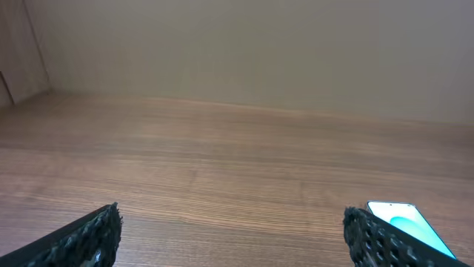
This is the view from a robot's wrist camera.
1. How far away from the fingertips is the phone? A rough figure will do.
13 inches
